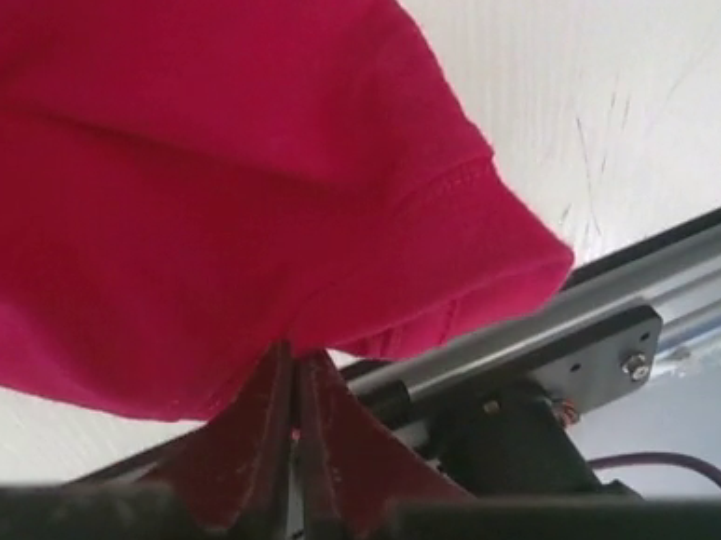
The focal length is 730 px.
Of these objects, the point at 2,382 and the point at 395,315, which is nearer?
the point at 395,315

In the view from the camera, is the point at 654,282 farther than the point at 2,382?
Yes

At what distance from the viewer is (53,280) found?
0.554 feet

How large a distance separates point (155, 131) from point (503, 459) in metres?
0.24

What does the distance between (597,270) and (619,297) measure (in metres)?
0.02

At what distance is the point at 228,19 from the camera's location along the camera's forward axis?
0.17m

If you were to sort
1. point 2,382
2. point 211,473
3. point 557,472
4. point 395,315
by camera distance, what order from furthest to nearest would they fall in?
1. point 557,472
2. point 2,382
3. point 395,315
4. point 211,473

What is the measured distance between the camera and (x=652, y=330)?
394mm

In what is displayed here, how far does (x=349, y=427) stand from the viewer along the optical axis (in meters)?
0.10

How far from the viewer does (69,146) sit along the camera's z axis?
6.79 inches

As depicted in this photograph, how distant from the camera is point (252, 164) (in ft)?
0.59

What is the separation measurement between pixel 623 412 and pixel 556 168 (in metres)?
0.23

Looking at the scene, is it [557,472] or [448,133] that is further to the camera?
[557,472]

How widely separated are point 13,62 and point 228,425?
0.375 feet

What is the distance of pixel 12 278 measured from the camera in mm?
167

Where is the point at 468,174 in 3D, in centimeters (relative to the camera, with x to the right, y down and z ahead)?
(2.4, -2.2, 16.6)

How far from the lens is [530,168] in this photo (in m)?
0.28

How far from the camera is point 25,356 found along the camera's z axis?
0.17m

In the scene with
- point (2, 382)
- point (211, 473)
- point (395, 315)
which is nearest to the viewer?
point (211, 473)

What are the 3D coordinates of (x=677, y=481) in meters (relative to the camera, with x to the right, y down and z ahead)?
(0.237, 0.159, 0.564)

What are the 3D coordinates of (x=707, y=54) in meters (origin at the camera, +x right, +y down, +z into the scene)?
(0.127, -0.079, 0.276)

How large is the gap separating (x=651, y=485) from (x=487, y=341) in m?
0.27

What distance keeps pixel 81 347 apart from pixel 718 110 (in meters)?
0.26
